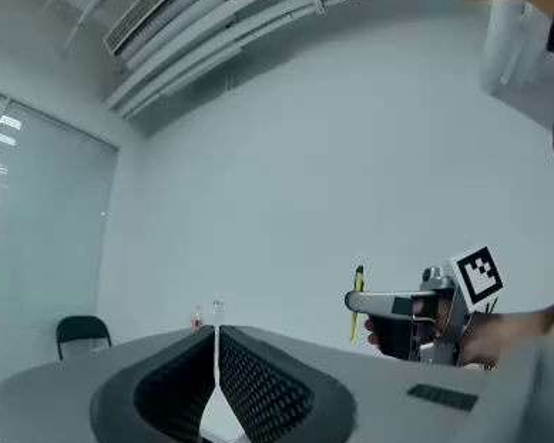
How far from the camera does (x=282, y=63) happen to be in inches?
59.88

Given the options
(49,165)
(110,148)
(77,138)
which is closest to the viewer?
(49,165)

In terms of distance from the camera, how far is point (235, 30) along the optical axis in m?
1.243

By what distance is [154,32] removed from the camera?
1205 mm

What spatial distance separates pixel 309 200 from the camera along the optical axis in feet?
3.875

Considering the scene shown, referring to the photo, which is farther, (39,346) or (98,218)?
(98,218)

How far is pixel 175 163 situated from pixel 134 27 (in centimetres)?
120.9

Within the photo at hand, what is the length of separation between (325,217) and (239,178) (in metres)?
0.615

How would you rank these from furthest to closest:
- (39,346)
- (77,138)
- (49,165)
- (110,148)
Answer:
(110,148)
(77,138)
(49,165)
(39,346)

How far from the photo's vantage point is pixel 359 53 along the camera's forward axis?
4.166ft

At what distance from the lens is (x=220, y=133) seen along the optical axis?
1.594m

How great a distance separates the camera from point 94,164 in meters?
1.505

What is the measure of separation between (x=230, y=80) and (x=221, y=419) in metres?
2.550

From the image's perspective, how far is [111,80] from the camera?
1675 mm

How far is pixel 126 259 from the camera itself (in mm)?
1696

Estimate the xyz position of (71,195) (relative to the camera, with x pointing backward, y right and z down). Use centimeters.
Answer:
(-128.1, -170.8, -23.0)

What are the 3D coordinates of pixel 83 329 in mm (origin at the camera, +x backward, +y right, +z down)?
(-1136, -1467, 893)

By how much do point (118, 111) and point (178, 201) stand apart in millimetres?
1357

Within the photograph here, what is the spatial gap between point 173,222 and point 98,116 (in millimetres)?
1444

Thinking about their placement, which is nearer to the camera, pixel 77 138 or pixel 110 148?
pixel 77 138

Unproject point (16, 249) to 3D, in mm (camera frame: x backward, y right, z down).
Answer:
(-816, -1824, 218)

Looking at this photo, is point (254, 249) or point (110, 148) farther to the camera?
point (110, 148)

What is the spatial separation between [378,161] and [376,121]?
0.244 m
